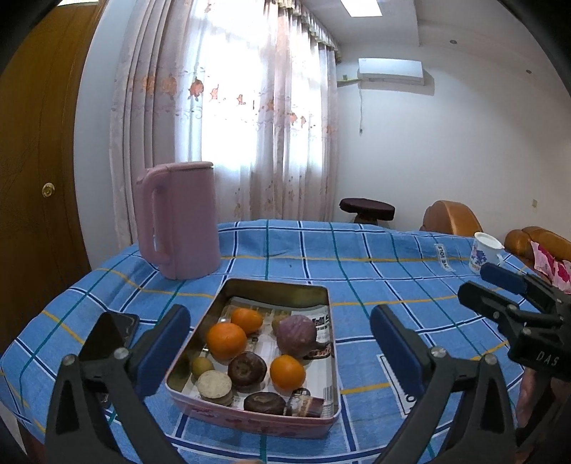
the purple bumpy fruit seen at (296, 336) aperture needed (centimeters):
4.7
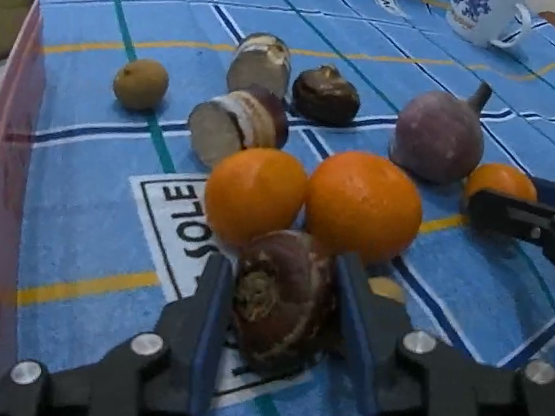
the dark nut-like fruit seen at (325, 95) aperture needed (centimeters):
3.9
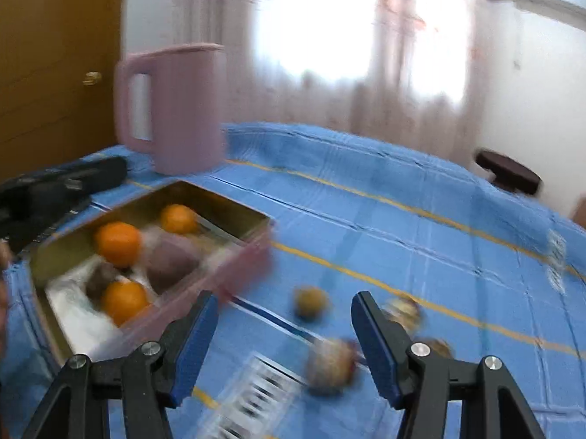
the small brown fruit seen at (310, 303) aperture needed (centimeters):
2.5
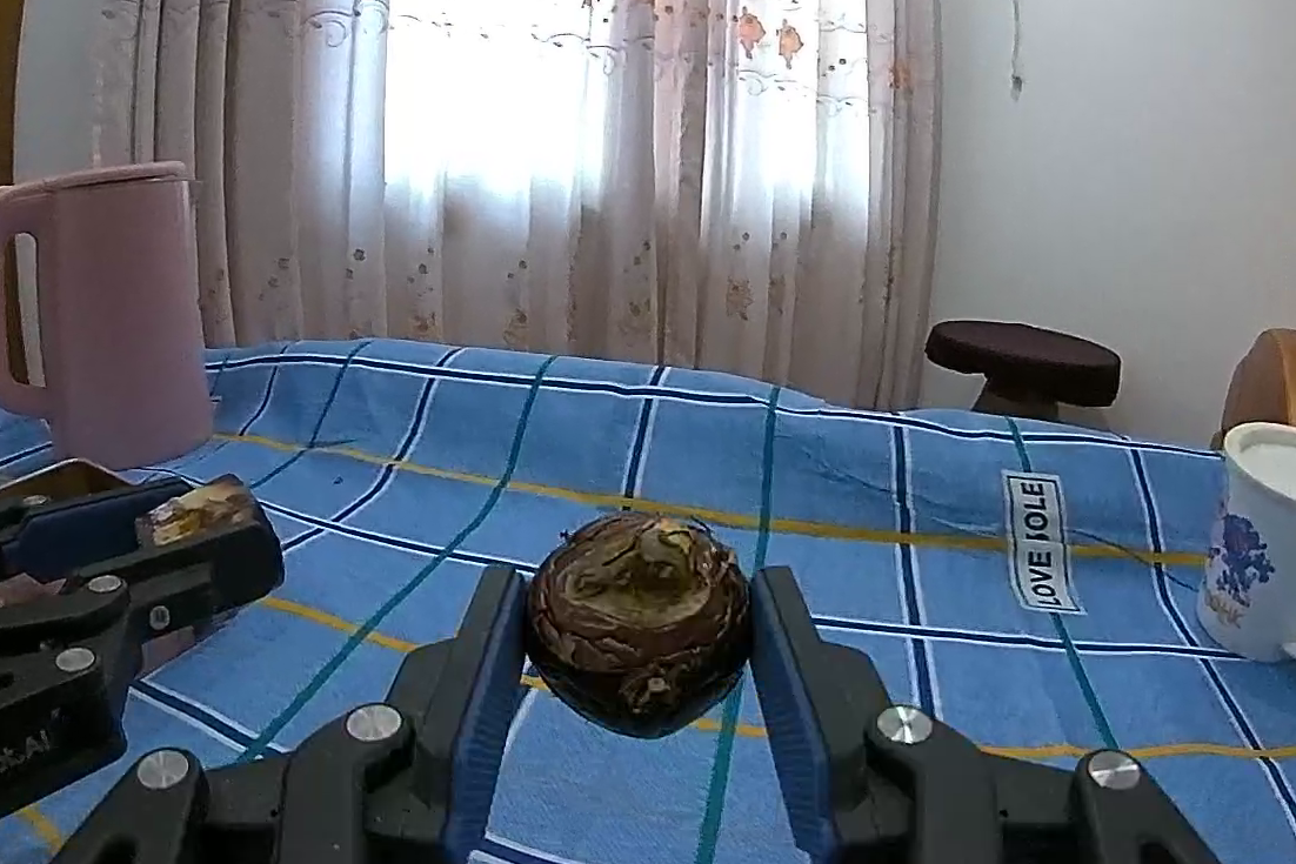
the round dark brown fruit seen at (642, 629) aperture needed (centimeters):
3.7
